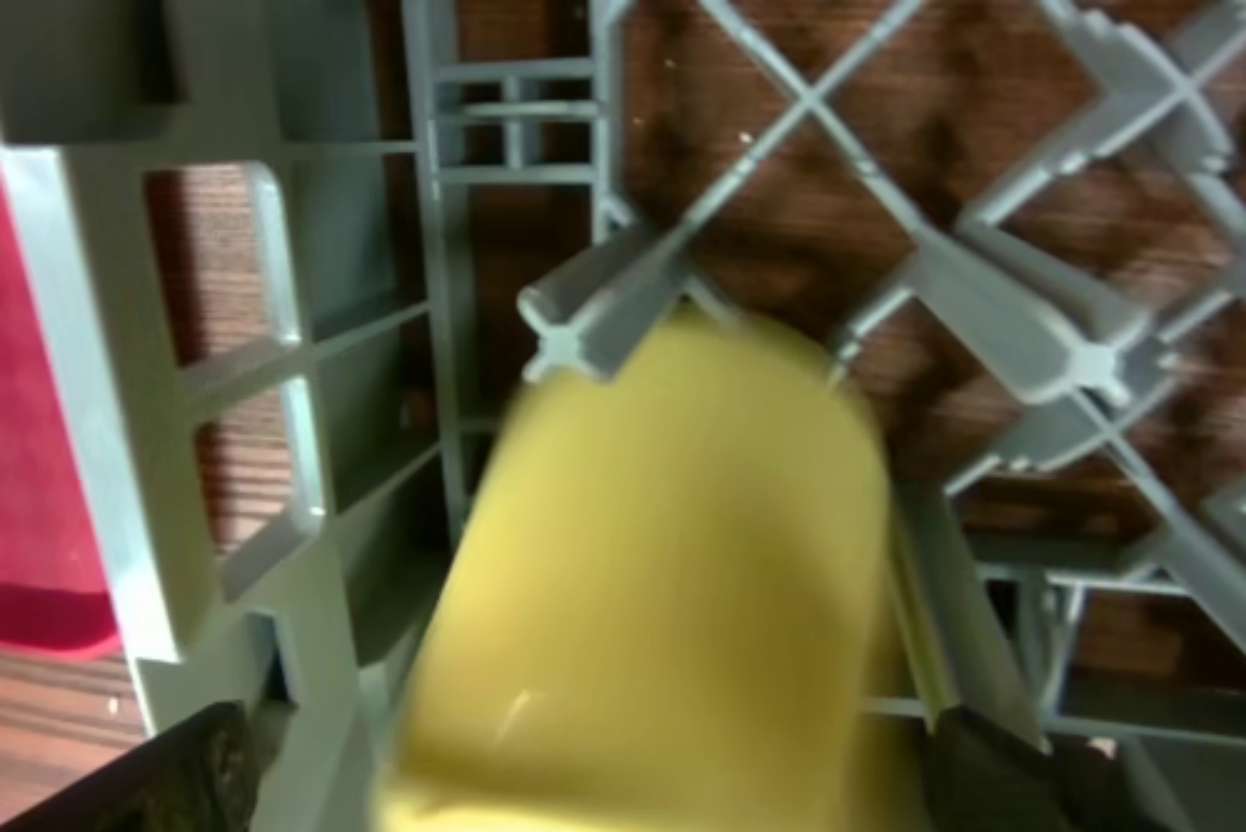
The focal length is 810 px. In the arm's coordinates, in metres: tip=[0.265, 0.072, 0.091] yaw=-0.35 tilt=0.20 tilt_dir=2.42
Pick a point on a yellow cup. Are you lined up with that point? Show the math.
Yellow cup: pixel (637, 623)
Spot straight below the gripper: (603, 699)
Offset right in the image ≈ 0.003 m
Offset up in the image ≈ 0.005 m
Image right, in the arm's axes = (cos(yaw), sin(yaw)) = (cos(-0.35), sin(-0.35)) = (0.939, -0.343)
Image up, in the arm's axes = (-sin(yaw), cos(yaw)) = (0.343, 0.939)
Move = offset right × image right + offset up × image up = 0.003 × (0.939, -0.343) + 0.005 × (0.343, 0.939) = (0.005, 0.004) m
New position = tip + move = (0.265, 0.072) + (0.005, 0.004) = (0.270, 0.076) m
Distance to move = √(0.005² + 0.004²) = 0.006 m
Lined up (within 0.02 m)? 0.006 < 0.02, so yes
